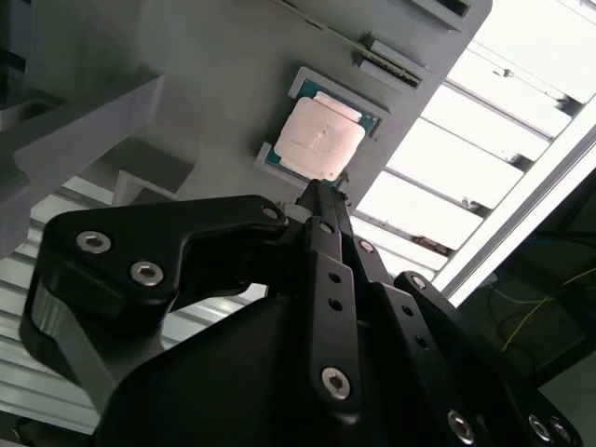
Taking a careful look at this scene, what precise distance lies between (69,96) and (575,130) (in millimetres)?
310

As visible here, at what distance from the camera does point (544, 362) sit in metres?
1.54

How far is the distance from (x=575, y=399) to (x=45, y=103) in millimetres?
1948

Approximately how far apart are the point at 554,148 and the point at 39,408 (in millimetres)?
558

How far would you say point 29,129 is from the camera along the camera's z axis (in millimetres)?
122

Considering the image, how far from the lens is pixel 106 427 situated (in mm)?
51

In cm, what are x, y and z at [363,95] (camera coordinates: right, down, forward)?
(3.8, -7.2, 21.1)

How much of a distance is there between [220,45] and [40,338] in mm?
174

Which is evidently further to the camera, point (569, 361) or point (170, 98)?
point (569, 361)

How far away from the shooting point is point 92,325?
0.07m

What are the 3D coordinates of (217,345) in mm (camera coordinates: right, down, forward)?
(-15, 23, 69)

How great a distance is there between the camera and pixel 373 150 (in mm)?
228

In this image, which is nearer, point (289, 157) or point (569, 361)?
point (289, 157)

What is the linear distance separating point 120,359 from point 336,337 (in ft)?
0.13

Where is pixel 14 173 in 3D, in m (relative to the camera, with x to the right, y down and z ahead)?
(-0.081, -0.014, 0.105)

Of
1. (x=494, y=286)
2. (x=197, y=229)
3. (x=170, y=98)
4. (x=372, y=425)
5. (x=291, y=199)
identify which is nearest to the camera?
(x=372, y=425)

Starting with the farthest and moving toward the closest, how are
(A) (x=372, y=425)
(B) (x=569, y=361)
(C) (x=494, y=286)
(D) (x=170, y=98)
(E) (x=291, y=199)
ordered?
(B) (x=569, y=361)
(C) (x=494, y=286)
(E) (x=291, y=199)
(D) (x=170, y=98)
(A) (x=372, y=425)

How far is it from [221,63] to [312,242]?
5.70 inches

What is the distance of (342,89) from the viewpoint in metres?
0.20

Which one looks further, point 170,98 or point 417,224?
point 417,224

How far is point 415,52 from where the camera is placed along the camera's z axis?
19.8cm

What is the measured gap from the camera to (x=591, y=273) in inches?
49.40

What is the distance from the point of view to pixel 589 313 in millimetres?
1230
